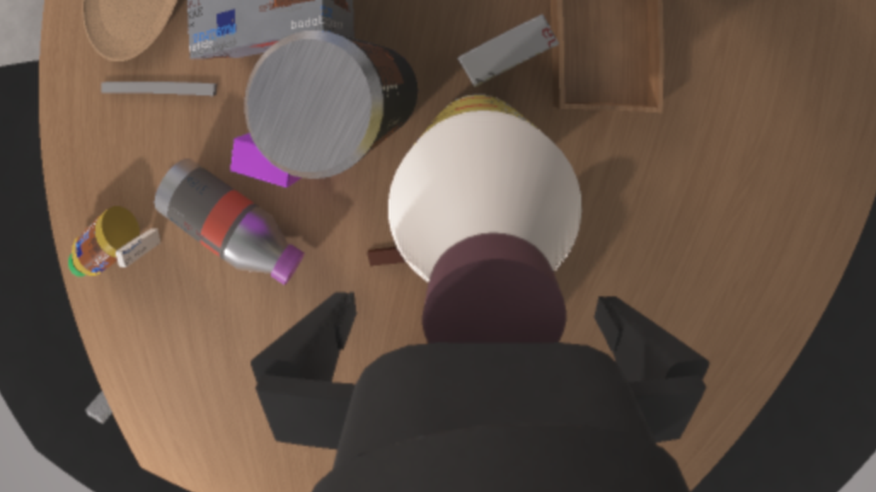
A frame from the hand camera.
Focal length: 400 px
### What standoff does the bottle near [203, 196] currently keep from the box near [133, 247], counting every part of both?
5.3 cm

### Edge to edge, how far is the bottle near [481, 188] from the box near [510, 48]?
0.8 cm

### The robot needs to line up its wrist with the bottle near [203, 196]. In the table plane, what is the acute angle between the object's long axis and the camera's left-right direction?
34 deg

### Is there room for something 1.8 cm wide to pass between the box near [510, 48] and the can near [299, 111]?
yes

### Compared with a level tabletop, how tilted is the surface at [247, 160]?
0 deg

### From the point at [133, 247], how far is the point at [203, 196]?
11.2 cm

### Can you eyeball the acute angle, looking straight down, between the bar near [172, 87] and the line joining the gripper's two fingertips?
9 deg

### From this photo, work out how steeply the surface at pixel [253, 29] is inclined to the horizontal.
0 deg

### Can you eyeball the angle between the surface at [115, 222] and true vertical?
0 deg

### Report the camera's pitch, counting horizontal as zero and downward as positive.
65 deg

